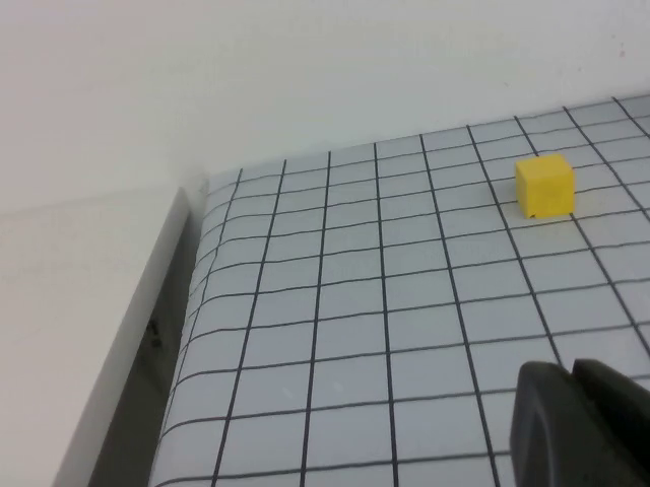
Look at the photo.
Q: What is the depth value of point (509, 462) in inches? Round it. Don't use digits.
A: Twelve inches
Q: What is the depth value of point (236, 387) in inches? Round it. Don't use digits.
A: Fifteen inches
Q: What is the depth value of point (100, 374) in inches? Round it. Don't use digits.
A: Seventeen inches
